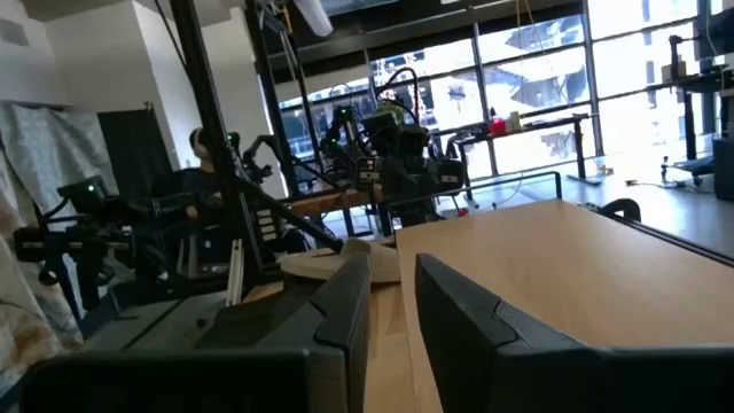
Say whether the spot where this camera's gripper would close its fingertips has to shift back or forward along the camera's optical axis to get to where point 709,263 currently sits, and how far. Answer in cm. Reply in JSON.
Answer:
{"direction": "forward", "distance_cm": 37.7}

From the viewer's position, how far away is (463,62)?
3787 mm

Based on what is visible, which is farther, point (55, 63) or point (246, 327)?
point (55, 63)

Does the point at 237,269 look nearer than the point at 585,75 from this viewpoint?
Yes

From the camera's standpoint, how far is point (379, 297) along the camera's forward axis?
0.608m

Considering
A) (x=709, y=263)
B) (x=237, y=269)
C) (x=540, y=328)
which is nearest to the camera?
(x=540, y=328)

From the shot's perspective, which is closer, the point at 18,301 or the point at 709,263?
the point at 709,263

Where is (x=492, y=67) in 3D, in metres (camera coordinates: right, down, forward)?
(1.301, -1.441, 3.788)

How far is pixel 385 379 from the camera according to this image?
15.98 inches

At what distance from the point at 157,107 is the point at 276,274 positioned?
3.083m

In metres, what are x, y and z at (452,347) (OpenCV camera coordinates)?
(0.019, 0.030, 0.079)

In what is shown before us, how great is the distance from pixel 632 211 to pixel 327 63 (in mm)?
3449

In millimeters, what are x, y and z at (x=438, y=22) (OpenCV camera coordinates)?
(736, -1863, 3715)

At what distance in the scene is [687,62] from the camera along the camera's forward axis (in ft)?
10.976

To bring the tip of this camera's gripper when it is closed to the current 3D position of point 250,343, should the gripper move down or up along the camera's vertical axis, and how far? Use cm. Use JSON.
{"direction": "down", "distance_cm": 16.0}

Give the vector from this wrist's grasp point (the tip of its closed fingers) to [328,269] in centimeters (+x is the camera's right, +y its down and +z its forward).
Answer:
(-7.7, 9.2, 56.7)

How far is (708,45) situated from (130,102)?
508.0cm

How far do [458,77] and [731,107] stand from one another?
2.227 meters

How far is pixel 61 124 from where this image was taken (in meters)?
2.895

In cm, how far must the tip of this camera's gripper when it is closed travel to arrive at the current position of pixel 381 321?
44.8

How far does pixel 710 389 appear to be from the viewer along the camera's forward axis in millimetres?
35

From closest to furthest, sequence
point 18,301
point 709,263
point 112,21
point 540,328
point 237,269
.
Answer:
1. point 540,328
2. point 709,263
3. point 237,269
4. point 18,301
5. point 112,21

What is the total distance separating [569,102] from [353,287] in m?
4.416

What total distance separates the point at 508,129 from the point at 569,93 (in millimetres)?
1034

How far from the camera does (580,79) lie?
375.9 centimetres

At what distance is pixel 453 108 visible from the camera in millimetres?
3874

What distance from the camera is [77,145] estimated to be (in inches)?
117.86
